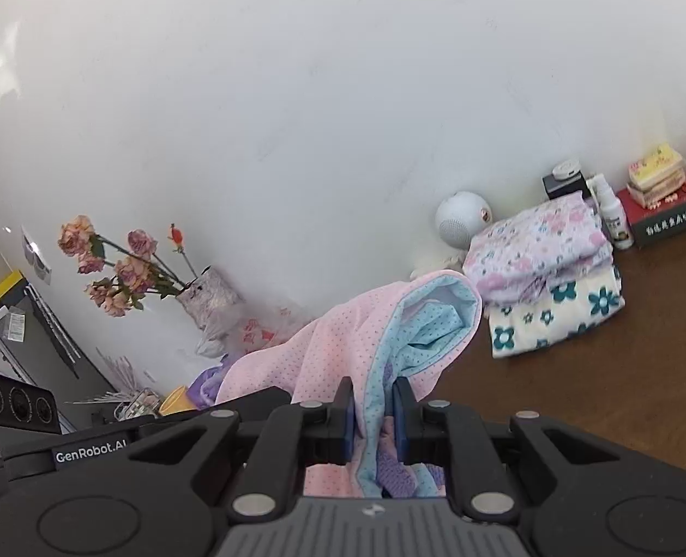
* **the spot at pixel (145,228) depth from viewpoint:** 108.0 cm
* **the spot at pixel (511,226)–the spot at pixel (107,227) distance:** 126.1 cm
* **more distant of the spot at pixel (430,242) / the spot at pixel (511,226):** the spot at pixel (430,242)
* **distance from camera to the spot at pixel (454,78):** 48.9 cm
* **the spot at pixel (275,94) camera distance:** 63.9 cm
